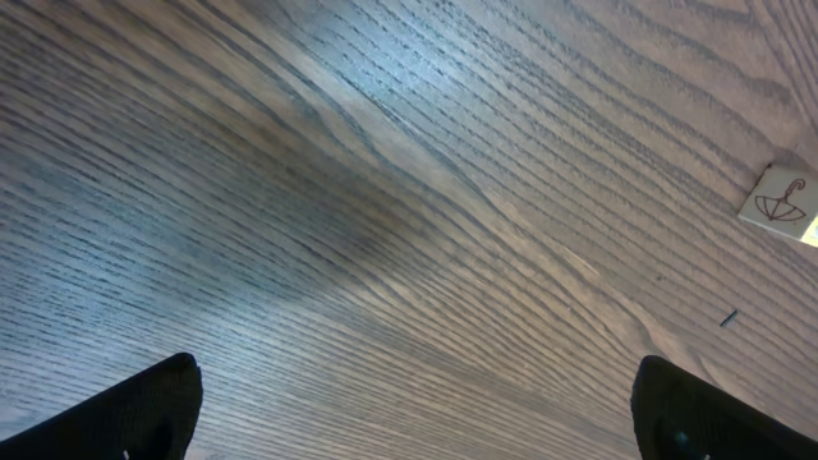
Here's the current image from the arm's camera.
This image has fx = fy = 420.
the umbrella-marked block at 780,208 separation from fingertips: 0.213 metres
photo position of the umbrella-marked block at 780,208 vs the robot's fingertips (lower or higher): higher
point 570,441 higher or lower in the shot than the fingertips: lower
